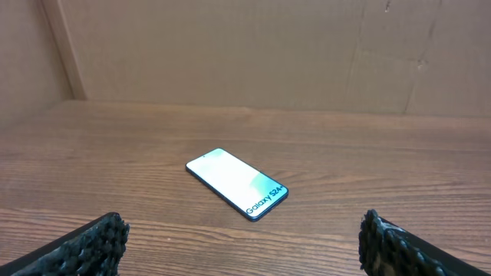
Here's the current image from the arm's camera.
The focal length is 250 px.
Measured at the fingertips, my distance to the phone at column 244, row 187 is 26.2 cm.
